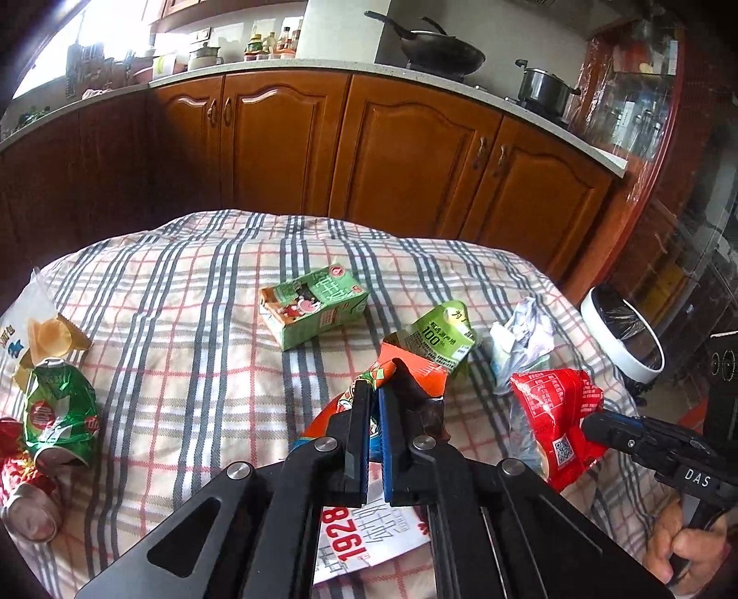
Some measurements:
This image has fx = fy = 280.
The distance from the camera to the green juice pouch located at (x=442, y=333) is 189 millimetres.
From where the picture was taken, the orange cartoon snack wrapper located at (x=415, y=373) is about 123 millimetres away.
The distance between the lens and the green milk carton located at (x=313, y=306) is 245 millimetres.
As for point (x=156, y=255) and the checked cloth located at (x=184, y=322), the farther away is point (x=156, y=255).
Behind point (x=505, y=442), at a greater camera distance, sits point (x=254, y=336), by 32 millimetres.
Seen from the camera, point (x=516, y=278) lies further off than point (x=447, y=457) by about 326 millimetres.
